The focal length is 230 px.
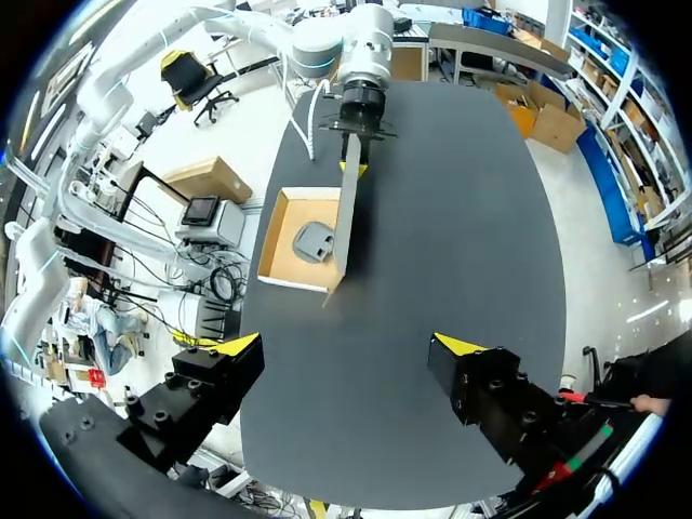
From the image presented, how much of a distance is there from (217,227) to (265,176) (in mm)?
630

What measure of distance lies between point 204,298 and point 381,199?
1.049 m

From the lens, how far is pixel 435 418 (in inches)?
12.36

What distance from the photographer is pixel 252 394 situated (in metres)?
0.382

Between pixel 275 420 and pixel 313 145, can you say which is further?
pixel 313 145

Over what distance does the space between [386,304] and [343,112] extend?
33.0cm

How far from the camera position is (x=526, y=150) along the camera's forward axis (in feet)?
1.403

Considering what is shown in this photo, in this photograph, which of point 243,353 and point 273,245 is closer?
point 243,353

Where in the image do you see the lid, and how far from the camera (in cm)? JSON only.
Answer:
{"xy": [347, 211], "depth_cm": 27.0}

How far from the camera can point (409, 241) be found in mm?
418

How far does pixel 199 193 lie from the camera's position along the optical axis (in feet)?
4.204

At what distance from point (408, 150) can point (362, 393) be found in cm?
52.0

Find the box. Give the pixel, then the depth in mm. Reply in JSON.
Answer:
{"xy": [284, 277], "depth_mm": 442}

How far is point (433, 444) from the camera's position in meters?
0.296

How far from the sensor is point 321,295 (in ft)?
1.369

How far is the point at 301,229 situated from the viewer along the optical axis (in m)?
0.455

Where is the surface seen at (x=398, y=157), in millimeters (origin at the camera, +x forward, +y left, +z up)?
(478, -115, 236)

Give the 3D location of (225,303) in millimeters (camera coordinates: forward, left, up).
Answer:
(1158, 706, -247)

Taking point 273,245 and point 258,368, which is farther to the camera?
point 273,245
